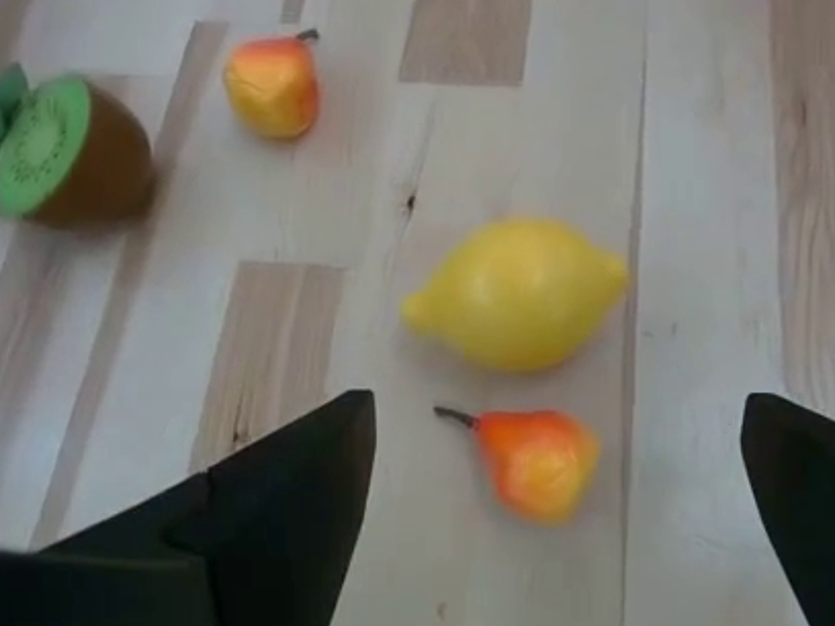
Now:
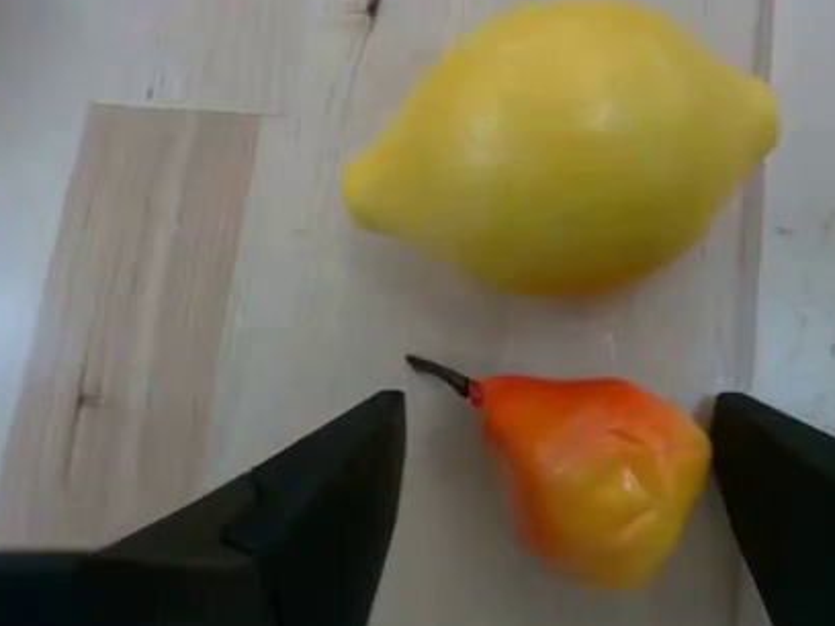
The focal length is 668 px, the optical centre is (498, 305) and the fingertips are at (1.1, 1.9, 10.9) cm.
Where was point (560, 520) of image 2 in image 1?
[517, 482]
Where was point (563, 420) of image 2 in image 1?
[520, 431]
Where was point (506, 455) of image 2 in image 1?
[490, 453]
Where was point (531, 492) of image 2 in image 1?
[503, 469]
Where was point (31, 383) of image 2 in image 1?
[204, 426]
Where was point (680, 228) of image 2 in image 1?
[576, 335]
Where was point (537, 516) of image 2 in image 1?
[506, 481]
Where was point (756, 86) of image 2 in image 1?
[614, 261]
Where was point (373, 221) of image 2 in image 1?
[417, 331]
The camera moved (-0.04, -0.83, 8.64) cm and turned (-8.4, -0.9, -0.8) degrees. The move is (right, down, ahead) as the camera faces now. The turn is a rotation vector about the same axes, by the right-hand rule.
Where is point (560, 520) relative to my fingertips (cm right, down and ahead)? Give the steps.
Match in image 1: (517, 482)
Lens distortion: small
Corrected for the turn = (517, 482) rotated by (8.4, 0.9, 0.8) degrees = (525, 381)
Shift in y = 381 - 520 = -139 px
Pixels from centre = 381 - 305 = 76 px
Depth = (focal length * move down - pixels from centre * move ahead) / shift = (668 * (-0.83) - 76 * 8.64) / (-139) = (-554.44 - 656.64) / (-139) = -1211.08 / (-139) = 8.7 cm
Right of the camera = (x - centre x) * depth / focal length = (560 - 498) * 8.7 / 668 = 0.8 cm
Down from the camera = (y - centre y) * depth / focal length = (520 - 305) * 8.7 / 668 = 2.8 cm
Offset = (right, down, depth) - fingertips = (0.8, 2.8, 8.7) - (1.1, 1.9, 10.9) = (-0.3, 0.9, -2.2) cm
Is that point where the fingertips would close? yes
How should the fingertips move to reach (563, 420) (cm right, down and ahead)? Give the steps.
Match in image 1: (520, 431)
Lens distortion: small
Corrected for the turn = (520, 431) rotated by (8.4, 0.9, 0.8) degrees = (529, 332)
Shift in y = 332 - 420 = -88 px
Pixels from centre = 332 - 305 = 27 px
Depth = (focal length * move down - pixels from centre * move ahead) / shift = (668 * (-0.83) - 27 * 8.64) / (-88) = (-554.44 - 233.28) / (-88) = -787.72 / (-88) = 9.0 cm
Right of the camera = (x - centre x) * depth / focal length = (563 - 498) * 9.0 / 668 = 0.9 cm
Down from the camera = (y - centre y) * depth / focal length = (420 - 305) * 9.0 / 668 = 1.5 cm
Offset = (right, down, depth) - fingertips = (0.9, 1.5, 9.0) - (1.1, 1.9, 10.9) = (-0.2, -0.4, -1.9) cm
Is that point where the fingertips would close? yes
